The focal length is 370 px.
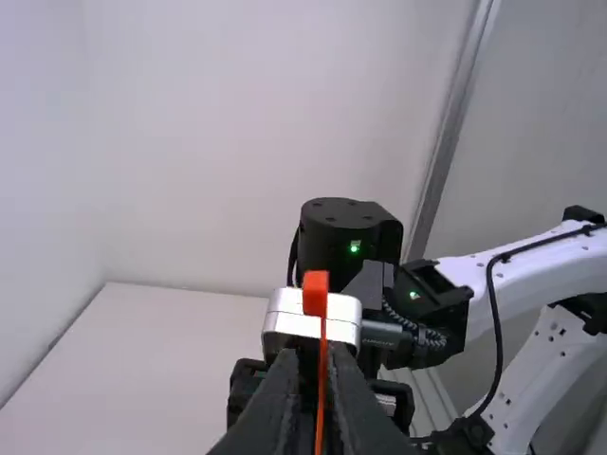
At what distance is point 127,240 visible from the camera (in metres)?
0.935

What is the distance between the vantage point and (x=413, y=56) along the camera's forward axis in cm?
80.5

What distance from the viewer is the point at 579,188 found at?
2.106 feet

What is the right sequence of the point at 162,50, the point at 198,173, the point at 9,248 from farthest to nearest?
the point at 198,173
the point at 162,50
the point at 9,248

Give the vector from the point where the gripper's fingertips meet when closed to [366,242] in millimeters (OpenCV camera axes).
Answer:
(36, -27, 155)

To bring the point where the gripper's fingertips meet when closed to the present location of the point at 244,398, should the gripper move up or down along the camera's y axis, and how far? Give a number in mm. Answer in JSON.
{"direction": "down", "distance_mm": 51}

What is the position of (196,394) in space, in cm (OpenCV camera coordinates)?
(-21.4, 30.5, 68.5)

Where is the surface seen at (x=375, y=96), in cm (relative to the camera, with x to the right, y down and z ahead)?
(14.3, -30.5, 83.4)

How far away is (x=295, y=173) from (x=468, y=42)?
1.523 ft

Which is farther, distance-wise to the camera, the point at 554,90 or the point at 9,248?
the point at 554,90

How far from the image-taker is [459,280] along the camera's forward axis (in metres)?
0.314

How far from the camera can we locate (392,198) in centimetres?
93.5

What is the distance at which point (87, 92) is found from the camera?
0.794 metres

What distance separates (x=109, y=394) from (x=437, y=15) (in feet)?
3.226

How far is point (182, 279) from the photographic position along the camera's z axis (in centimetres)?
98.8

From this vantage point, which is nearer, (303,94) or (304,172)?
(303,94)

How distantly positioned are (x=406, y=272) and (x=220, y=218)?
0.679 meters

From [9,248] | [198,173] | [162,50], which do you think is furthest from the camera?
[198,173]

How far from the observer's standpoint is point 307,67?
0.801 meters

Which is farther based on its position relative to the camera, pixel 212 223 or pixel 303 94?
pixel 212 223

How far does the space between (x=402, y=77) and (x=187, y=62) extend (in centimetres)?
46.9

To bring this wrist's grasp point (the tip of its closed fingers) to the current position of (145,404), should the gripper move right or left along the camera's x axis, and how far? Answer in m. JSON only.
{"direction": "left", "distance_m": 0.294}

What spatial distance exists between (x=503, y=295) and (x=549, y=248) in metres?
0.075

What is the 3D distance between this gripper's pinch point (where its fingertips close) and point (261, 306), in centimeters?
90.4

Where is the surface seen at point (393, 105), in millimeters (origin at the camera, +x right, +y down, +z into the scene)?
(186, -287, 844)

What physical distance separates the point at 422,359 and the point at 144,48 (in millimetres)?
811

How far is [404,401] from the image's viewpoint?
0.670 ft
